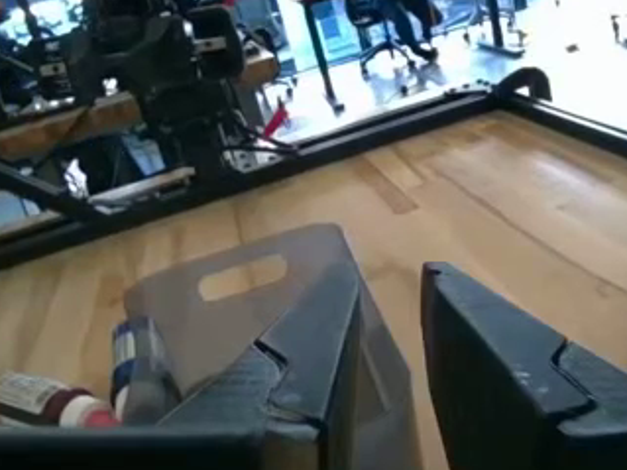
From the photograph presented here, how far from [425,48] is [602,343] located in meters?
3.48

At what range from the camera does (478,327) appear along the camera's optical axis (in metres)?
0.08

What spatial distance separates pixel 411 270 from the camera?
48.8 centimetres

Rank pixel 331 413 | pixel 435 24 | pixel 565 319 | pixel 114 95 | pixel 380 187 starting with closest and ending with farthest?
pixel 331 413, pixel 565 319, pixel 114 95, pixel 380 187, pixel 435 24

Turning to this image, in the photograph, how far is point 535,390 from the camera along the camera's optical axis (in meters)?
0.07

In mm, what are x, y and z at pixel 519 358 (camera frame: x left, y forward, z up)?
(-24, 73, -14)

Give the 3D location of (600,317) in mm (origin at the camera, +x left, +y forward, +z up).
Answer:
(-171, 376, -49)

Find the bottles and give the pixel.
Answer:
(59, 404)

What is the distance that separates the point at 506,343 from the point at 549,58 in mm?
4011

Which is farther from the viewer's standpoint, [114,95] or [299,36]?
[299,36]

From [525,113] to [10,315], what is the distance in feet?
1.93

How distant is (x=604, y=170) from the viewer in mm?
549

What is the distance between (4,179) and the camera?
707 millimetres

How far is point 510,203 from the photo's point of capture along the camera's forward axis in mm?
541

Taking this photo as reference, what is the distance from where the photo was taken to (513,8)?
377.1cm

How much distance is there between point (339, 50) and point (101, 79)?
329.3cm

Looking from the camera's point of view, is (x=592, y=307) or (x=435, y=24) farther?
(x=435, y=24)

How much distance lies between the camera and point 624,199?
49.2 centimetres
